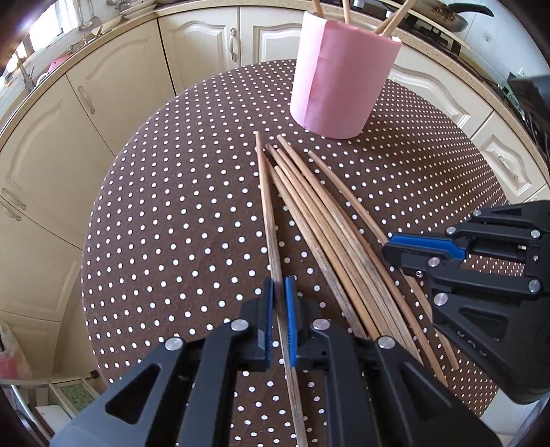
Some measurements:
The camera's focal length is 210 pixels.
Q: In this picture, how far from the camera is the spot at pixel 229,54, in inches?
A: Its depth is about 21.5 inches.
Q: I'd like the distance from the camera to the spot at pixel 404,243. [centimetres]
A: It's 12.6 centimetres away.
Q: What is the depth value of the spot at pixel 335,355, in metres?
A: Maybe 0.060 metres.
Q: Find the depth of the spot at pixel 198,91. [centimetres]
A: About 20.6 centimetres.
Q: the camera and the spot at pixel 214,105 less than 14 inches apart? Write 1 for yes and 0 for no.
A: 1
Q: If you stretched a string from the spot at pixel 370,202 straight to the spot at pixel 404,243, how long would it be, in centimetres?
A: The distance is about 4.7 centimetres.
